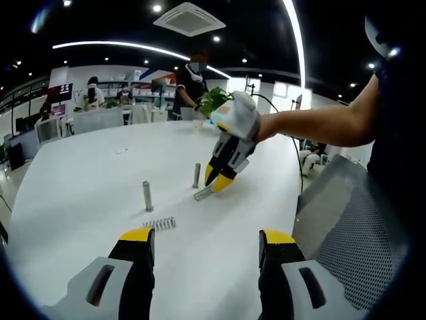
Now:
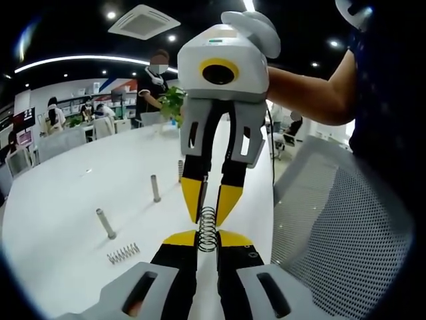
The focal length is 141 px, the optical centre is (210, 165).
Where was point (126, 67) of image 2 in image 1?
[169, 60]
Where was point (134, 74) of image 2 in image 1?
[175, 68]
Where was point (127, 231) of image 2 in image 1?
[164, 207]
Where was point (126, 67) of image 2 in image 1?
[168, 60]
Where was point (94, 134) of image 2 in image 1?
[130, 118]
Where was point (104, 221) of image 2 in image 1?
[147, 194]
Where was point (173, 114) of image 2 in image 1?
hidden
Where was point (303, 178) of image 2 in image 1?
[325, 192]
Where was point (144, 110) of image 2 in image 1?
[185, 105]
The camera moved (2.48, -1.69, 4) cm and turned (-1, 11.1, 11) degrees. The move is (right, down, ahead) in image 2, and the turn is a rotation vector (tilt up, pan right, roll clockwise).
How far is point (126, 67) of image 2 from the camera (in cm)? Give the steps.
Match in image 1: (168, 60)
Lens distortion: too large to triangulate
Depth by eye ~ 341.0 cm
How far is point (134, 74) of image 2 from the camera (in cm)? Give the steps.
Match in image 1: (175, 68)
Lens distortion: too large to triangulate
Depth by eye ~ 367.4 cm
